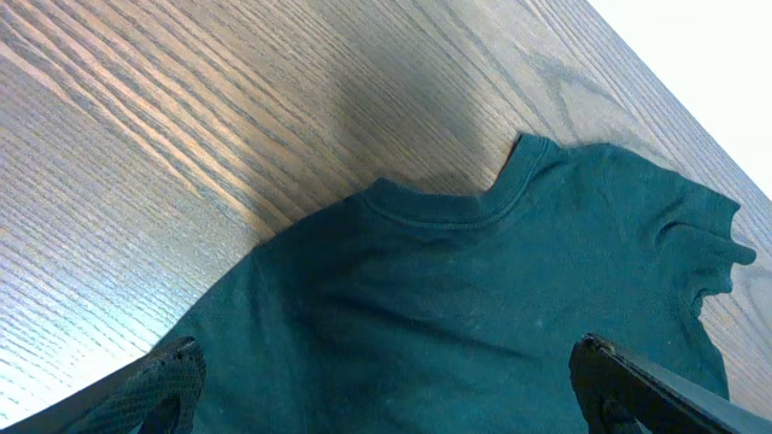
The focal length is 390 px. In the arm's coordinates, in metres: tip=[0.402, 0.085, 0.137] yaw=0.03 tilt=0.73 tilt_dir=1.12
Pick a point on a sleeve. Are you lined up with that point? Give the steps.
Sleeve: pixel (673, 215)
Where the gripper would land if it went straight down: (292, 314)
Offset right in the picture ~ 0.343 m
Offset up in the picture ~ 0.085 m
Picture right, in the arm's axes = (cos(yaw), sin(yaw)) = (cos(0.03), sin(0.03)) = (1.000, 0.030)
Picture up, in the arm's axes = (-sin(yaw), cos(yaw)) = (-0.030, 1.000)
Move = offset right * picture right + offset up * picture up = 0.343 * (1.000, 0.030) + 0.085 * (-0.030, 1.000) = (0.340, 0.095) m
Target = tip + move = (0.402, 0.085) + (0.340, 0.095) = (0.742, 0.180) m
Distance to move = sqrt(0.340**2 + 0.095**2) = 0.353 m
Lined up (within 0.02 m)? 0.353 >= 0.02, so no
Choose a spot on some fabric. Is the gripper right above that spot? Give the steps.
Fabric: pixel (395, 321)
Where the gripper would land if it went straight down: (292, 314)
Offset right in the picture ~ 0.064 m
Offset up in the picture ~ -0.005 m
Picture right, in the arm's axes = (cos(yaw), sin(yaw)) = (cos(0.03), sin(0.03)) = (1.000, 0.030)
Picture up, in the arm's axes = (-sin(yaw), cos(yaw)) = (-0.030, 1.000)
Move = offset right * picture right + offset up * picture up = 0.064 * (1.000, 0.030) + (-0.005) * (-0.030, 1.000) = (0.064, -0.003) m
Target = tip + move = (0.402, 0.085) + (0.064, -0.003) = (0.466, 0.082) m
Distance to move = sqrt(0.064**2 + (-0.003)**2) = 0.064 m
Lined up (within 0.02 m)? 0.064 >= 0.02, so no
